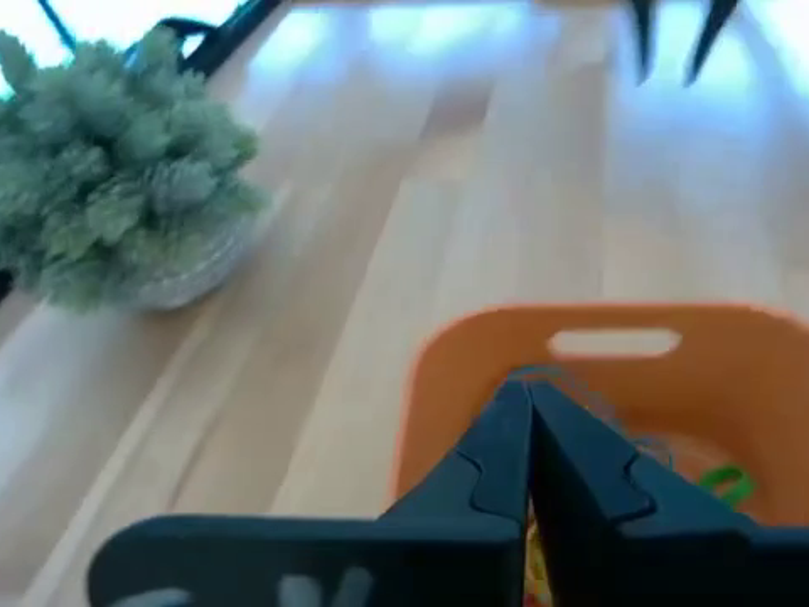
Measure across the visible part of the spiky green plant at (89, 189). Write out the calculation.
Physical size: about 12.0 cm
Endpoints: (88, 45), (91, 306)
Apparent size = sqrt((91 - 88)^2 + (306 - 45)^2) = 261 px
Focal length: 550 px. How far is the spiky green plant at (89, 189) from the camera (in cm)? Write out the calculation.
Depth = focal length * physical size / apparent size = 550 * 12.0 / 261 = 25.3 cm
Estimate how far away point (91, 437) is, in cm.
27.6
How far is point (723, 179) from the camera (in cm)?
35.3
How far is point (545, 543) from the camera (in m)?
0.09
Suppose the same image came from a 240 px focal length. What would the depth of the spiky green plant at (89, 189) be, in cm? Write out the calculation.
Depth = focal length * physical size / apparent size = 240 * 12.0 / 261 = 11.0 cm
